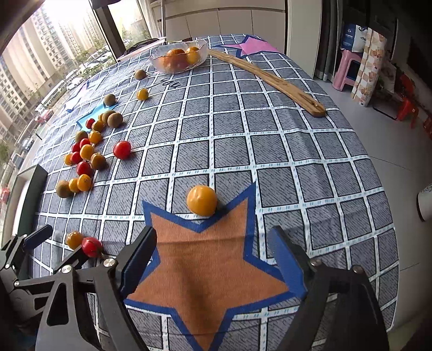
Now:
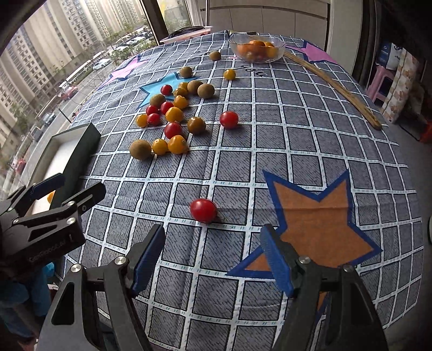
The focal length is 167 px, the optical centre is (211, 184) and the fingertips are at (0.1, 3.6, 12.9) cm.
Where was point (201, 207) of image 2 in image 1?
[86, 242]
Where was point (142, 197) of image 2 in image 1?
[66, 231]
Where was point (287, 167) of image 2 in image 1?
[167, 194]
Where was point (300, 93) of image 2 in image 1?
[211, 97]
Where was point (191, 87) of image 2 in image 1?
[104, 119]
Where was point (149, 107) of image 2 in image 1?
[74, 145]
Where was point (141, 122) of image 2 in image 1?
[67, 161]
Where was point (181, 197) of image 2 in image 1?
[84, 231]
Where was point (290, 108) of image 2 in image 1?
[191, 119]
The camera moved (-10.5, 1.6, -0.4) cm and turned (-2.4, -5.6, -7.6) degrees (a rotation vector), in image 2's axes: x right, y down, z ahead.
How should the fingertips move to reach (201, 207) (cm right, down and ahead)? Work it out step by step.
In image 1: (86, 242)
Lens distortion: too large to triangulate
Estimated depth ~ 13.6 cm
Right of the camera = (x - centre x) * depth / focal length = (201 - 211) * 13.6 / 167 = -0.8 cm
Down from the camera = (y - centre y) * depth / focal length = (207 - 184) * 13.6 / 167 = 1.9 cm
From the fingertips = (right, down, depth) - fingertips = (-0.8, 1.9, 13.6) - (0.1, 3.6, 12.9) = (-0.9, -1.7, 0.7) cm
Between the fingers? maybe
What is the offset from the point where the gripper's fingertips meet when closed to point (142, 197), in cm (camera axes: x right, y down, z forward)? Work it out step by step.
In image 1: (66, 231)
Lens distortion: too large to triangulate
Estimated depth ~ 17.2 cm
Right of the camera ~ -7.6 cm
Down from the camera ~ 1.4 cm
From the fingertips = (right, down, depth) - fingertips = (-7.6, 1.4, 17.2) - (0.1, 3.6, 12.9) = (-7.7, -2.2, 4.3) cm
Between the fingers? no
